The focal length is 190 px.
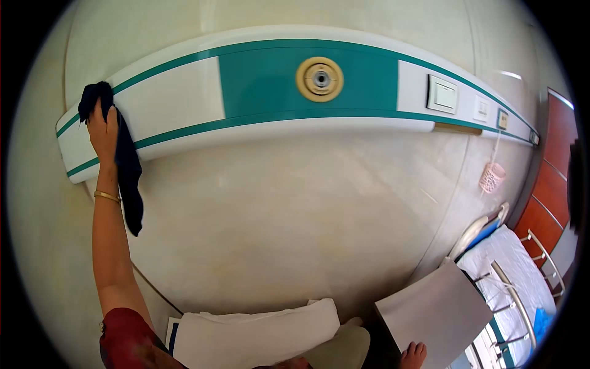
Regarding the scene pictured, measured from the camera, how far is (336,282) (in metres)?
0.629

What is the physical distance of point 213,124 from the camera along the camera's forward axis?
253mm

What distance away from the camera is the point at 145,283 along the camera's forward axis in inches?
16.65

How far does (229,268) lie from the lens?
0.496 m

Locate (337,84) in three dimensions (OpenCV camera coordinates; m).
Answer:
(0.064, -0.152, 0.250)

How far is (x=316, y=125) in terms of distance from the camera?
0.317m

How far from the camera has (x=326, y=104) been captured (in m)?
0.266

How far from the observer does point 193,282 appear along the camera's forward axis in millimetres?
504

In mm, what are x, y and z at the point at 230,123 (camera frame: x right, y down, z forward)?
(-94, -92, 257)

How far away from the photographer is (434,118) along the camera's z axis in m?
0.307

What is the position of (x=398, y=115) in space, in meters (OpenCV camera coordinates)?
(0.194, -0.133, 0.298)

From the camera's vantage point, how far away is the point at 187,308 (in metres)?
0.567
